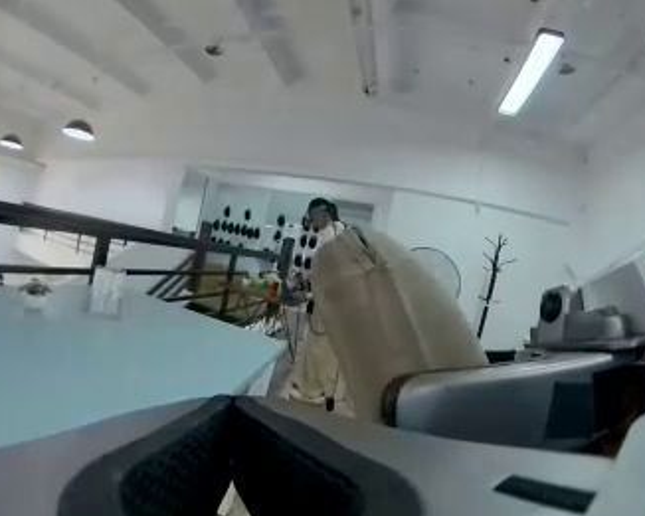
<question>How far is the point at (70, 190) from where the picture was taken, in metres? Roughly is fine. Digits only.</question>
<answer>4.5</answer>
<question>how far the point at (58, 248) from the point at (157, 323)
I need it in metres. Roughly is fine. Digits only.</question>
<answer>5.6</answer>
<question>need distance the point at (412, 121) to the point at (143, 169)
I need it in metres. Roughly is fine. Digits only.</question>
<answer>4.3</answer>
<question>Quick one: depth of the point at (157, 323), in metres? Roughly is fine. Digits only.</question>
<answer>0.8</answer>
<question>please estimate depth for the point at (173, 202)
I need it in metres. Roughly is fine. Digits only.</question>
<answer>4.5</answer>
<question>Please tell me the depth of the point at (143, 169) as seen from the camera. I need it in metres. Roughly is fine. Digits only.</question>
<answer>4.4</answer>
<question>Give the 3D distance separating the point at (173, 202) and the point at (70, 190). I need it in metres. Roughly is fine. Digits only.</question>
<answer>2.6</answer>
